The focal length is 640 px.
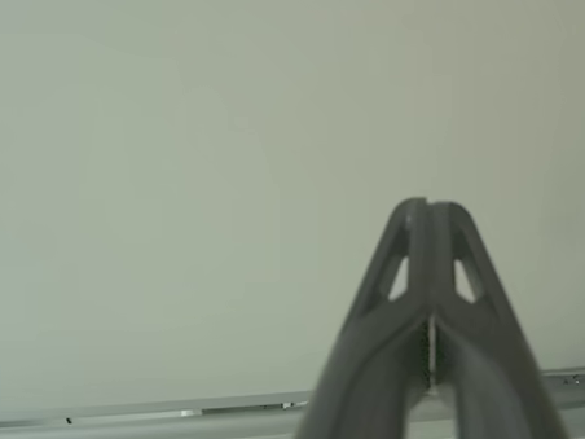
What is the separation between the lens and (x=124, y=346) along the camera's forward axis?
988 millimetres

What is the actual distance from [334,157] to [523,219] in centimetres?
27.3

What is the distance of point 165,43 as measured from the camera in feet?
2.348

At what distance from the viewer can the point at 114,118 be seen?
76.9 cm

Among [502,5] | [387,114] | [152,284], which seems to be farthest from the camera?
[152,284]

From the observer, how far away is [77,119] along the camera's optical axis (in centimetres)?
77.0

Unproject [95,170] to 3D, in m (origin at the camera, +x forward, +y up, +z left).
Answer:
(0.809, 0.060, 0.230)

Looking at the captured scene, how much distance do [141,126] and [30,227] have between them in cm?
20.9

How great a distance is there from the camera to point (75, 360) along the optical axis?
3.325ft

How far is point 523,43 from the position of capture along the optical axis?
68.0cm

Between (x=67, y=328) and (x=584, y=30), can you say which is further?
(x=67, y=328)

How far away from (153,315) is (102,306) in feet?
0.220

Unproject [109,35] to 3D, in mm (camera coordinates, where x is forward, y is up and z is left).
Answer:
(713, 198, 193)

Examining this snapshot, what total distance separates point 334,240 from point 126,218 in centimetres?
26.4

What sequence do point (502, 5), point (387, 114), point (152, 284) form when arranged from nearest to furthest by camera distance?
point (502, 5)
point (387, 114)
point (152, 284)

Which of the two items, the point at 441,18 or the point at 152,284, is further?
the point at 152,284

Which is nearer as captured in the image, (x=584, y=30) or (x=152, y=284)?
(x=584, y=30)

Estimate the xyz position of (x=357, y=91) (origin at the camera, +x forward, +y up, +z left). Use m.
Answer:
(0.734, 0.149, -0.077)

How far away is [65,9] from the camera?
2.290 ft

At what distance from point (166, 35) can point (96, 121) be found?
13.6 centimetres

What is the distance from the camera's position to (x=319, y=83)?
73.2 centimetres

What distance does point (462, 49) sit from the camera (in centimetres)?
69.2

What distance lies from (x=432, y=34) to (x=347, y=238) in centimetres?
30.2
